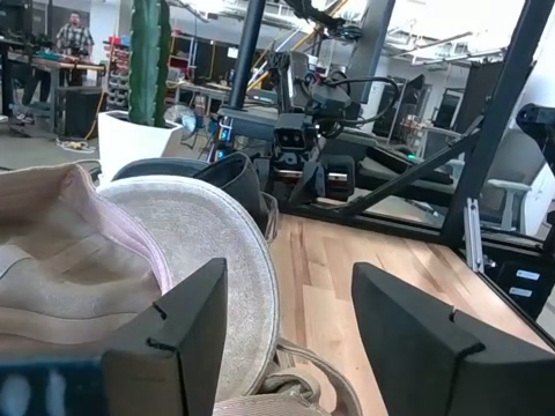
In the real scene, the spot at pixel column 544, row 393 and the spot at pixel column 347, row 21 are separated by 39.2 inches, point to point.
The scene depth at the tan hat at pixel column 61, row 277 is 8.6 inches.
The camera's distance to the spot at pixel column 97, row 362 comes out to 1.4 inches.
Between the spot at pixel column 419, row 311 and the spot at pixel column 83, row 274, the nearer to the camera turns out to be the spot at pixel column 419, row 311.
